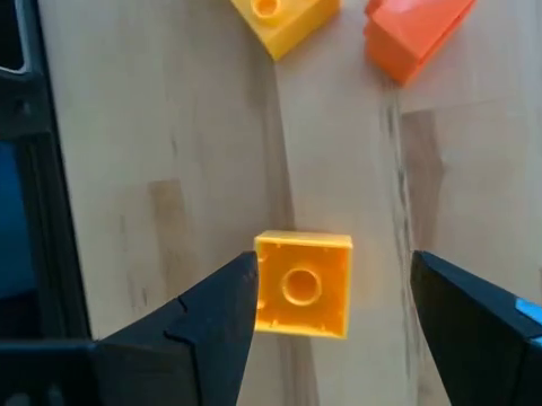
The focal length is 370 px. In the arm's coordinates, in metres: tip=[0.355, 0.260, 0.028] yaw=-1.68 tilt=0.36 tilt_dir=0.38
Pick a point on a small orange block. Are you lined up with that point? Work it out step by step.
Small orange block: at (305, 258)
Spot straight below the gripper: (342, 258)
Gap right in the image ≈ -0.012 m
Gap up in the image ≈ 0.000 m
Image right, in the arm's axes = (cos(yaw), sin(yaw)) = (cos(-1.68), sin(-1.68)) = (-0.109, -0.994)
Image up, in the arm's axes = (-sin(yaw), cos(yaw)) = (0.994, -0.109)
Move = gap right * image right + gap up * image up = -0.012 * (-0.109, -0.994) + 0.000 * (0.994, -0.109) = (0.001, 0.012) m
New position = tip + move = (0.355, 0.260) + (0.001, 0.012) = (0.356, 0.272) m
Distance to move = sqrt(0.001^2 + 0.012^2) = 0.012 m
Lined up (within 0.02 m)? 0.012 < 0.02, so yes
